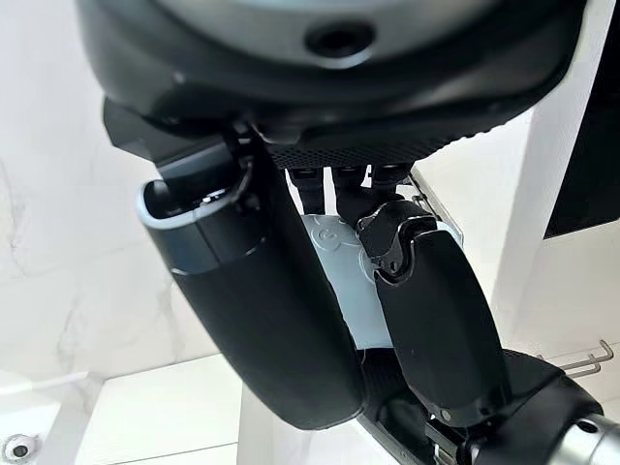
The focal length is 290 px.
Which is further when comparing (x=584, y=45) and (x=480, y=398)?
(x=584, y=45)

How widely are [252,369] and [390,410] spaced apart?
0.099 metres

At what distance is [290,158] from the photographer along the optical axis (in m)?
0.079

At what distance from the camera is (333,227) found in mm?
139

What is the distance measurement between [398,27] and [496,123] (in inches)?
1.29

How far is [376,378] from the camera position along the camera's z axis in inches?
6.13

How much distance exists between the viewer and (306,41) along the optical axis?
0.145 feet

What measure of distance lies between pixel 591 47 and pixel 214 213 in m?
0.296

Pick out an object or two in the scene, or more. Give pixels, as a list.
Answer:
- cup (348,281)

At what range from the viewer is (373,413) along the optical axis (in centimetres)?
14.7

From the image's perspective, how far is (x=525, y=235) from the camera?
12.47 inches

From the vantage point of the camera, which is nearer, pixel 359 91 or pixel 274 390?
pixel 359 91

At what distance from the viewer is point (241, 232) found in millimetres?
64

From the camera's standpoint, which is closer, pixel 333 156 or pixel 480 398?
pixel 333 156

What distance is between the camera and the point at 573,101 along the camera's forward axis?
223 millimetres

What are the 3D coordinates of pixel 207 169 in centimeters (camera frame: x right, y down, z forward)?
(-2.1, -1.6, 6.2)

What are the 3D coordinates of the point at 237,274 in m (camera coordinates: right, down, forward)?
(-0.016, 0.007, 0.066)

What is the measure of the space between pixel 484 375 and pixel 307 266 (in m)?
0.090
